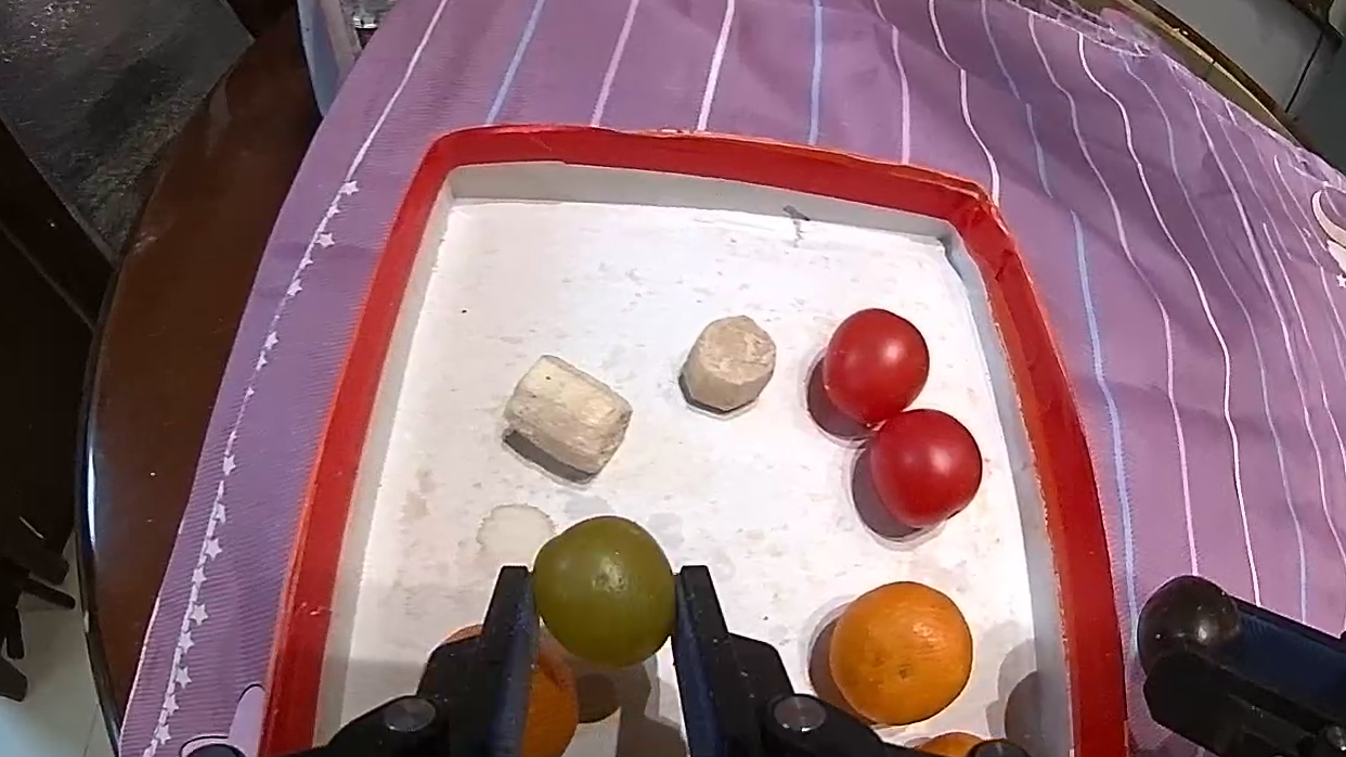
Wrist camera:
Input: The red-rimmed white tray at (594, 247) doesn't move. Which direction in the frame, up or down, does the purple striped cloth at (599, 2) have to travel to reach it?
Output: down
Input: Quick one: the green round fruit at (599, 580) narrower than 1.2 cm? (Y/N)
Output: N
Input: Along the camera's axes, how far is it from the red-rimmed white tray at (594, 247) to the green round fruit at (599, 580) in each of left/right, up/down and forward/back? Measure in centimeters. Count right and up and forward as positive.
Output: (0.3, -8.3, -11.2)
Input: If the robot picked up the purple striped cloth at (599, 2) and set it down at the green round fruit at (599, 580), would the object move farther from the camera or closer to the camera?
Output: closer
